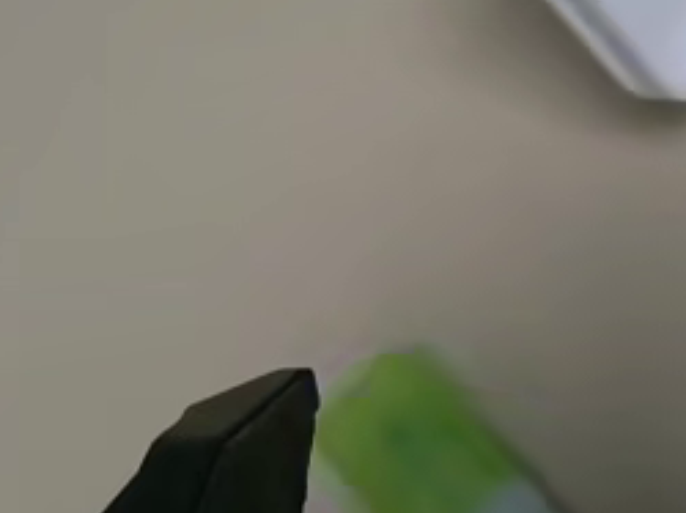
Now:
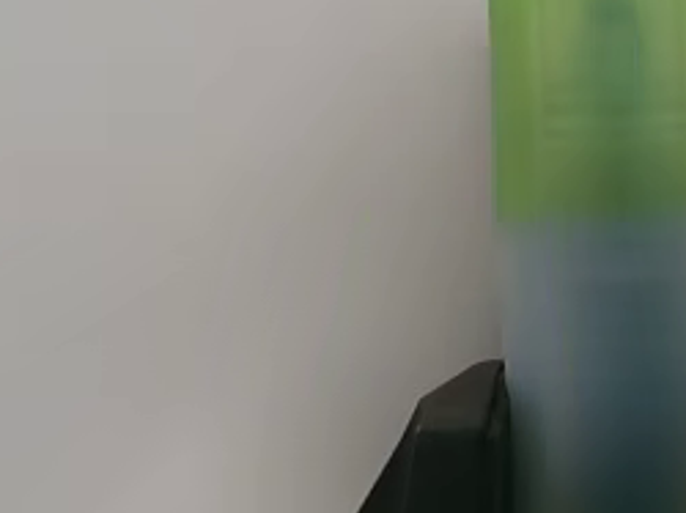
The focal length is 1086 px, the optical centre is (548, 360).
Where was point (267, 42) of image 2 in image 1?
[351, 341]
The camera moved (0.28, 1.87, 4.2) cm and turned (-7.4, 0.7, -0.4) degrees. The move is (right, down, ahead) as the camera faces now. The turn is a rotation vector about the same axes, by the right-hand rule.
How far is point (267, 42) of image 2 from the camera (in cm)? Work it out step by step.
In image 1: (351, 341)
Lens distortion: small
With the camera's turn undone = (351, 341) rotated by (7.4, -0.7, 0.4) degrees = (336, 198)
Parallax in y = 198 - 42 = 156 px
Pixels from centre = 198 - 360 = -162 px
Depth = (focal length * move down - pixels from centre * move ahead) / parallax = (1086 * 1.87 - (-162) * 4.2) / 156 = (2030.82 - (-680.4)) / 156 = 2711.22 / 156 = 17.4 cm
